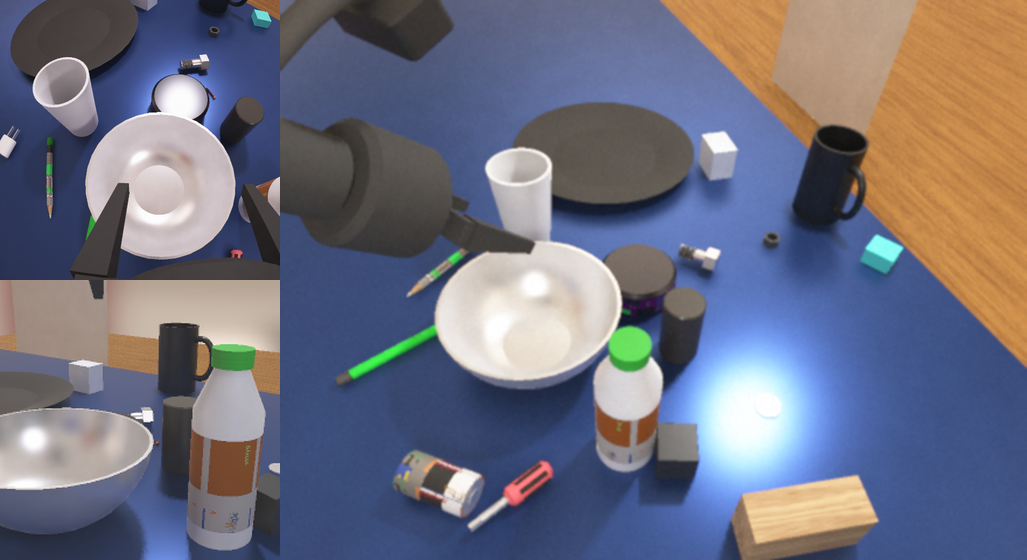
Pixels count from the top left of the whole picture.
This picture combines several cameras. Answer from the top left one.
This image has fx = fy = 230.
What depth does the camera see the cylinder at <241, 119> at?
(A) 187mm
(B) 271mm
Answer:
B
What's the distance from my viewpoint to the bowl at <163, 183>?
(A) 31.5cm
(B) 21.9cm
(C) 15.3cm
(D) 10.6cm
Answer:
A
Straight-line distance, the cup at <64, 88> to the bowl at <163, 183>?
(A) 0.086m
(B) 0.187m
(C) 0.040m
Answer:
B
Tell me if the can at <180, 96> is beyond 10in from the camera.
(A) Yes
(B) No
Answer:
A
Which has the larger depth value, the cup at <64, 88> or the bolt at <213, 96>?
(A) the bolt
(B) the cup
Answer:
A
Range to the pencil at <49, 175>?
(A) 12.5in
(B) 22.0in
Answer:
A
